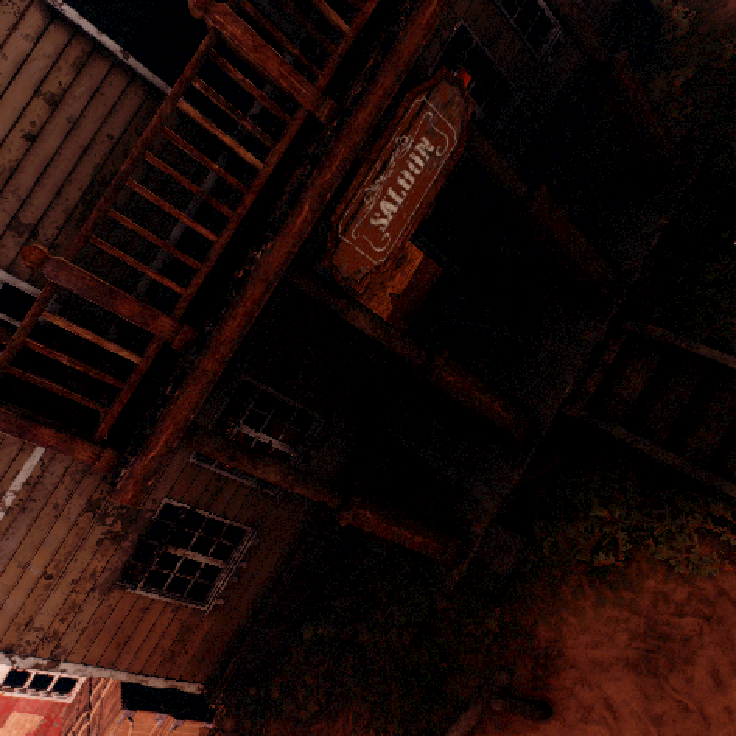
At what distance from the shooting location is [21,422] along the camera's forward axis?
3.15 meters

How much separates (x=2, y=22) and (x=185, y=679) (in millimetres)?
8841

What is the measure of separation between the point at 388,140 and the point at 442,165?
52 cm

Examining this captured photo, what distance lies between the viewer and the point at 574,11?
187 inches

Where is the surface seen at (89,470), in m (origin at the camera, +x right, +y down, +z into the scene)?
(-3.58, 1.31, 6.40)

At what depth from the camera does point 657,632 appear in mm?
4906

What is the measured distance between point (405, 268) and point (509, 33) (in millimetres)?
4151

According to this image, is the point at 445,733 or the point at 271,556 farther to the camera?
the point at 271,556

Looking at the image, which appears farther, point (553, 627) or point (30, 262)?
point (553, 627)

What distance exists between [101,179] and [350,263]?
374 centimetres

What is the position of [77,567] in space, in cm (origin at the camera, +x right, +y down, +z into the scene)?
(-385, 262, 662)

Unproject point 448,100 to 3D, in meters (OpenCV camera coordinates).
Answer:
(0.62, -2.07, 3.80)

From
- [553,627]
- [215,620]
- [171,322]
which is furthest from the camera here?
[215,620]

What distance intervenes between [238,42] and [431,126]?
1491 mm

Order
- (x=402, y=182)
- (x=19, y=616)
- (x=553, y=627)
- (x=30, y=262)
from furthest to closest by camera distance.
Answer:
(x=19, y=616)
(x=553, y=627)
(x=402, y=182)
(x=30, y=262)

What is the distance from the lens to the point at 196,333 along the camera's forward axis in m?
3.48

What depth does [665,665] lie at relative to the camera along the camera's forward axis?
186 inches

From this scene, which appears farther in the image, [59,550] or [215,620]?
[215,620]

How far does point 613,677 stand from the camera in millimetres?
5002

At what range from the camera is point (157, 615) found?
24.0ft

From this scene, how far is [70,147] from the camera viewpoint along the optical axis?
5.43 m

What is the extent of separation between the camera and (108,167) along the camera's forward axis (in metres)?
5.64

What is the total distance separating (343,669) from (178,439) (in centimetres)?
578
